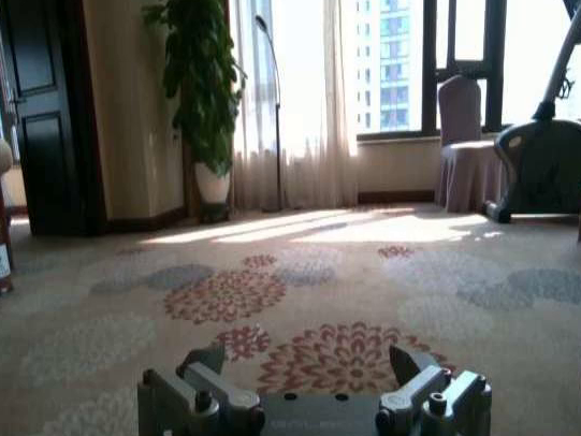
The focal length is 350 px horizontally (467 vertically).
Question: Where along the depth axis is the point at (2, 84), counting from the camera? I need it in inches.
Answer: 160.6 in or so.

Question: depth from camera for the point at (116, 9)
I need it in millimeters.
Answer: The depth is 2841 mm.

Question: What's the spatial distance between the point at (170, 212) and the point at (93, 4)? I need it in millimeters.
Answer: Somewhere around 1392 mm.

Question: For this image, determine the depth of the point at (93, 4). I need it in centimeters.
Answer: Estimated at 284.5 cm.

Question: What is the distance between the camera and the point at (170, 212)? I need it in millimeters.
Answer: Approximately 3274 mm.

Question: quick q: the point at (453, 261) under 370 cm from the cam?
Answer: yes

